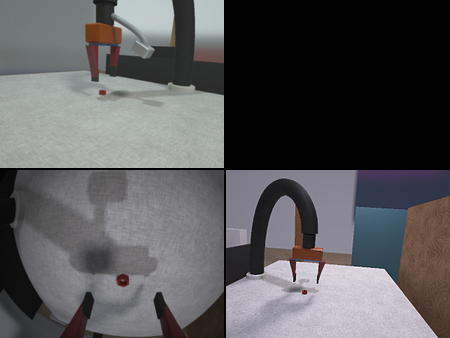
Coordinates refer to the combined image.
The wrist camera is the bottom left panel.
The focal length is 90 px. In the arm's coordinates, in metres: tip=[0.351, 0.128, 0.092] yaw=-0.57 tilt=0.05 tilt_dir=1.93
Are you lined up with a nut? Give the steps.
Nut: pixel (122, 282)
Where the gripper would land: (124, 279)
Error right in the image ≈ -0.003 m
Error up in the image ≈ -0.012 m
Image right, in the arm's axes = (cos(yaw), sin(yaw)) = (cos(-0.57), sin(-0.57)) = (0.842, -0.540)
Image up, in the arm's axes = (-sin(yaw), cos(yaw)) = (0.540, 0.842)
Move = error right × image right + error up × image up = -0.003 × (0.842, -0.540) + (-0.012) × (0.540, 0.842) = (-0.009, -0.008) m
New position = tip + move = (0.351, 0.128) + (-0.009, -0.008) = (0.342, 0.120) m
Distance to move = √((-0.009)² + (-0.008)²) = 0.012 m
Lined up (within 0.02 m)? 0.012 < 0.02, so yes
